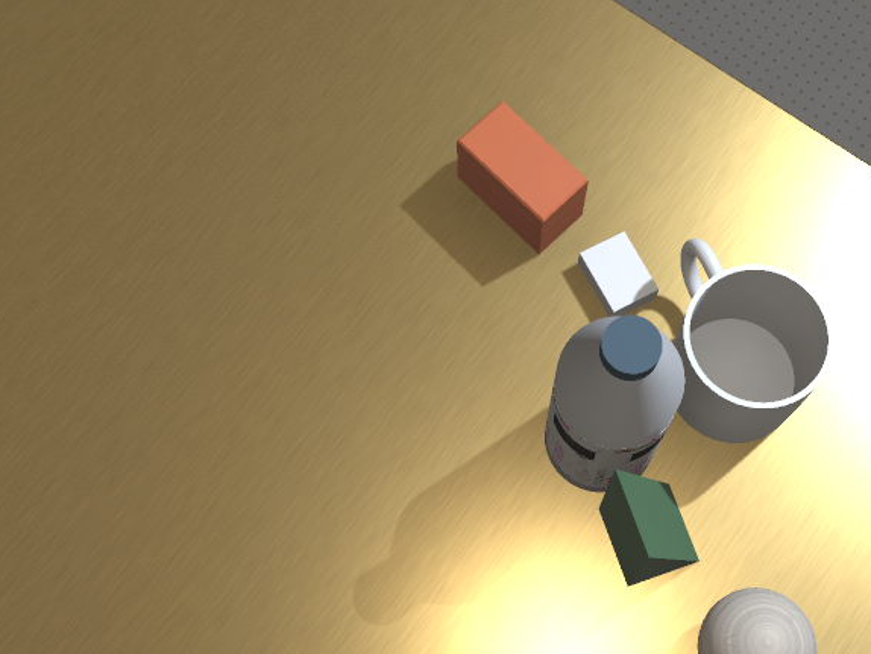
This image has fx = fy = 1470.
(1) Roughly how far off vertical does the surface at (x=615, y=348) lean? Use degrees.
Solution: 90
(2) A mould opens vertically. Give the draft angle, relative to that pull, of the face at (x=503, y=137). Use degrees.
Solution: 90
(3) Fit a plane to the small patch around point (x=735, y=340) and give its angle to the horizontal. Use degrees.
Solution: 0
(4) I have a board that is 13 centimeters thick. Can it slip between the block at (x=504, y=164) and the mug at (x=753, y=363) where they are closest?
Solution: No
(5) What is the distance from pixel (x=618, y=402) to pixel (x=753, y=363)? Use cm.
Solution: 20
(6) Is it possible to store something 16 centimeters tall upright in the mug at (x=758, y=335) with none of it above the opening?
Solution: No
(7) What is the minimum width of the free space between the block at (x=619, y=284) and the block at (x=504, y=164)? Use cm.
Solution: 2
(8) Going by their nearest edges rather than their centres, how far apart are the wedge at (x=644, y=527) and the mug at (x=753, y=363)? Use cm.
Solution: 4
